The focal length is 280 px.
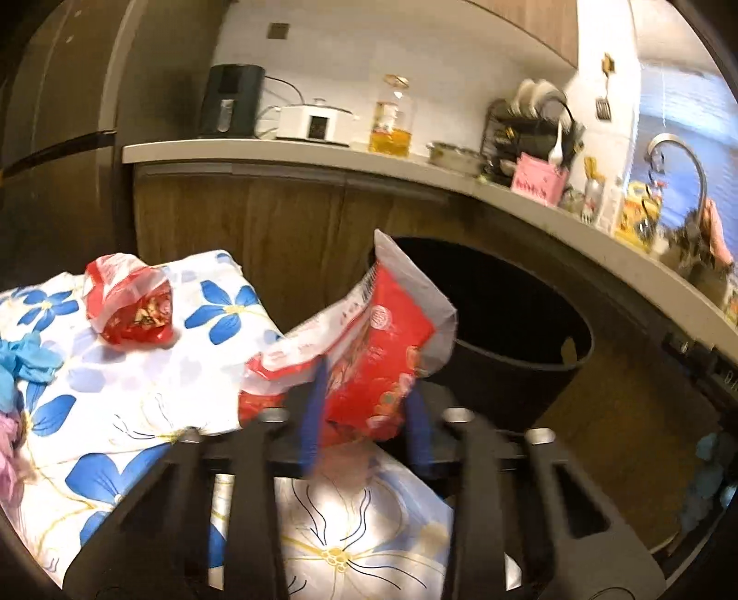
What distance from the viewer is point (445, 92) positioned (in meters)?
1.021

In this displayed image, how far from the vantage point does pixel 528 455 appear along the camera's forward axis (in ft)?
0.198

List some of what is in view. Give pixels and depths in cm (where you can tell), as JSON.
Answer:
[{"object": "floral cloth", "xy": [152, 383], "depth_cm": 15.3}, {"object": "blue glove", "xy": [23, 364]}, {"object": "black trash bin", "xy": [507, 323], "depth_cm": 32.0}]

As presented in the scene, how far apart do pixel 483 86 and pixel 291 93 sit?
2.991 ft

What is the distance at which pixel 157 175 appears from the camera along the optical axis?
54.4 cm

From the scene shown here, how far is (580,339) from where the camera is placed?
20.4cm

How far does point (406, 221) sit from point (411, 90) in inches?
30.07

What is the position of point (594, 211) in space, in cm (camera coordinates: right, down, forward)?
(82.5, -29.9, 73.0)

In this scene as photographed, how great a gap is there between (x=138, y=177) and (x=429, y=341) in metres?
0.845

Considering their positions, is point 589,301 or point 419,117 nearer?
point 589,301

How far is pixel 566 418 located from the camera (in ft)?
1.177

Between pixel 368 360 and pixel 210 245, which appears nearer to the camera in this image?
pixel 368 360

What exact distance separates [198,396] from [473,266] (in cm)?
32.3

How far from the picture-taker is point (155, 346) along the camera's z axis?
0.614 feet

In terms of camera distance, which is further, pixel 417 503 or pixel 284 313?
pixel 284 313

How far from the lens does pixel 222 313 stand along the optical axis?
25.5 centimetres

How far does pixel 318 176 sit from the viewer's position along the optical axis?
25.42 inches

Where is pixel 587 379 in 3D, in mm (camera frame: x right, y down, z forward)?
(361, 139, 337)
